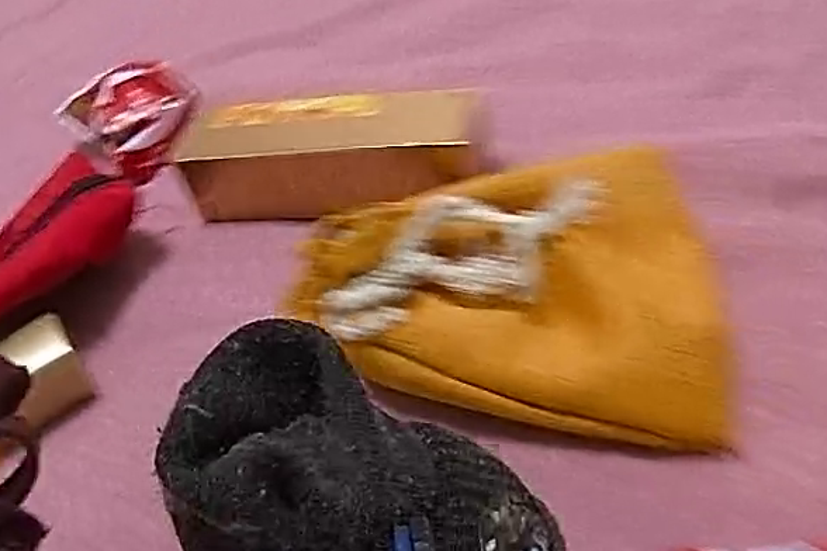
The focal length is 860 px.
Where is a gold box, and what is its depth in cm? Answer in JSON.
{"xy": [334, 153], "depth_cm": 32.1}
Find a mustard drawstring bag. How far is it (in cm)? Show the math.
Position in the image: (539, 302)
Edge pixels: (283, 300), (725, 300)
Apparent size = 725 - 283 = 442 px
Real size: about 13.6 cm
Depth = focal length * real size / apparent size = 860 * 13.6 / 442 = 26.5 cm
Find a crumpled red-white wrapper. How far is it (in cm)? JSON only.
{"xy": [132, 104], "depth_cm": 42.2}
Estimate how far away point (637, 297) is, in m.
0.240
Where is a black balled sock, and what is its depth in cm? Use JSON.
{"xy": [327, 485], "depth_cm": 10.9}
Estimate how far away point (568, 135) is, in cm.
34.1
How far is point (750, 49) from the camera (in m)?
0.351
